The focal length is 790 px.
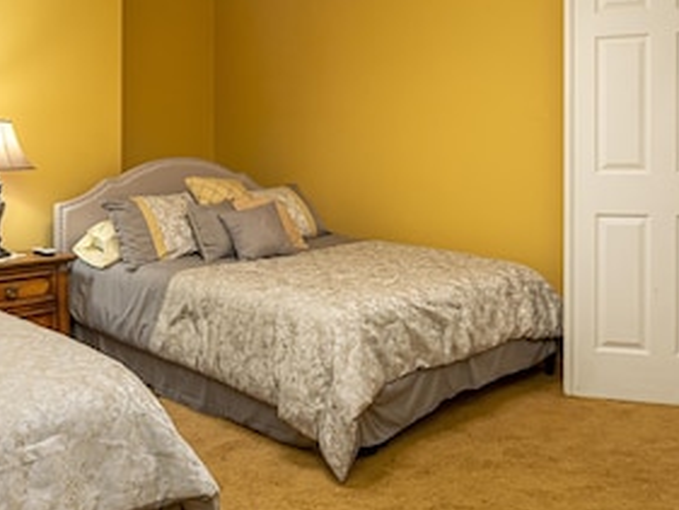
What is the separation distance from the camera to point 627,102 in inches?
149

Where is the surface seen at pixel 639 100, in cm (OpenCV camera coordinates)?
(139, -72, 377)

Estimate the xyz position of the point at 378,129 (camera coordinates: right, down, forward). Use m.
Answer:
(0.24, -0.80, 5.06)

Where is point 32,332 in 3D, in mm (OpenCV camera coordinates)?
(-1011, 253, 2558)

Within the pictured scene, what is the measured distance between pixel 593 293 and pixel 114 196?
8.77 feet

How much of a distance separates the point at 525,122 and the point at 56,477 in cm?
325

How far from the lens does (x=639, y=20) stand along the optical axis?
373cm

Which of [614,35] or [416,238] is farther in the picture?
[416,238]

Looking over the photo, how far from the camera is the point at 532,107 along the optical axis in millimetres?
4333

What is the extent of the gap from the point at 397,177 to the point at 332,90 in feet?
2.63

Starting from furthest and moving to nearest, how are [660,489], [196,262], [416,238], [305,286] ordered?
[416,238]
[196,262]
[305,286]
[660,489]

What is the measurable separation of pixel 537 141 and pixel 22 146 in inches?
111

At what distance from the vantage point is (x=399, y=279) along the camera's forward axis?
3.58m

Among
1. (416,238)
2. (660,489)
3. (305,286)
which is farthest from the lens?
(416,238)

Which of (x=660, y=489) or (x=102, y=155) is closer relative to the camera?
(x=660, y=489)

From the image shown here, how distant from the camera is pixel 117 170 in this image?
4.72 m

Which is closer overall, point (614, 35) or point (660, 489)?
point (660, 489)

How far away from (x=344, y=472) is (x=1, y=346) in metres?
1.28

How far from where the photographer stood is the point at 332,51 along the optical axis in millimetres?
5266

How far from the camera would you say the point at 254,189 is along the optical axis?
5.15 meters

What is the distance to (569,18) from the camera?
384 cm

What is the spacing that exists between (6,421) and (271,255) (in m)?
2.43

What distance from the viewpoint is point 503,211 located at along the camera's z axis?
4.50 m
